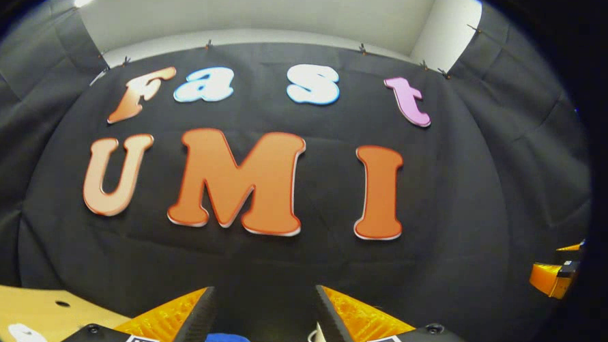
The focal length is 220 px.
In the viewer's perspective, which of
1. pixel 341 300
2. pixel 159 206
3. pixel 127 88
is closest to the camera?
pixel 341 300

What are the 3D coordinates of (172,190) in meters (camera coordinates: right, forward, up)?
(-0.376, 0.544, -0.057)

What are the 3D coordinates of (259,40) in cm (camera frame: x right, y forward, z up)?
(-18.4, 93.6, 78.1)

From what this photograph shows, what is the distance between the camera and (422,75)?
0.942m

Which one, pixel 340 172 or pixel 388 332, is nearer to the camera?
pixel 388 332

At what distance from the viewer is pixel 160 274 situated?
44.2 cm

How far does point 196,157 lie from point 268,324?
58.5 cm

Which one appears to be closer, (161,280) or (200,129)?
(161,280)

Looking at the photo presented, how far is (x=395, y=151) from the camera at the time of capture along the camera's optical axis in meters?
0.699

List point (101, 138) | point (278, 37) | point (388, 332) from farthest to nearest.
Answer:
point (278, 37) > point (101, 138) > point (388, 332)

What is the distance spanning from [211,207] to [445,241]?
0.741m

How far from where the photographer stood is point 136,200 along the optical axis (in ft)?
1.689

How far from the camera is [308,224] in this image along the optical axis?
0.567m

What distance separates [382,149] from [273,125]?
0.361 metres

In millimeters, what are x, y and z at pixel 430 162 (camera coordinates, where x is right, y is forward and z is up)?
(469, 707, 51)

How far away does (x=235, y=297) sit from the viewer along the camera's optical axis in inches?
18.11

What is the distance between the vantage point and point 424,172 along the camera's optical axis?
686 millimetres

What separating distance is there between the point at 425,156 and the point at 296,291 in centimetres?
66.3

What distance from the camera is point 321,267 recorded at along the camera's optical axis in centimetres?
53.4

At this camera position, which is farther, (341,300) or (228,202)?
(228,202)

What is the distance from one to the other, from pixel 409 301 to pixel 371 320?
63.4cm

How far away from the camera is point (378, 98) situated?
31.11 inches

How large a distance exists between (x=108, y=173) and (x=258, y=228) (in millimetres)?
577
